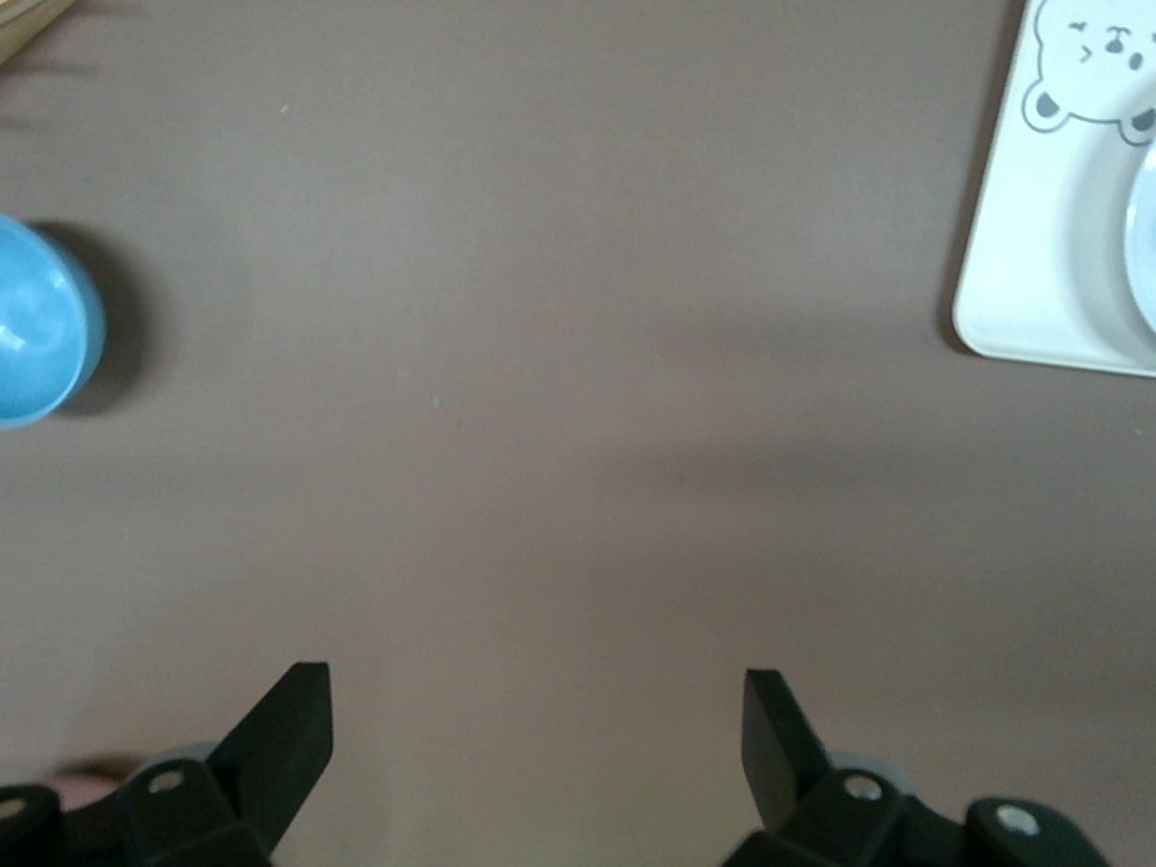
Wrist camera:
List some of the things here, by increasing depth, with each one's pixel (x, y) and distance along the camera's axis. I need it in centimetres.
blue bowl: [51, 311]; 47.8 cm
white tray: [1044, 279]; 50.1 cm

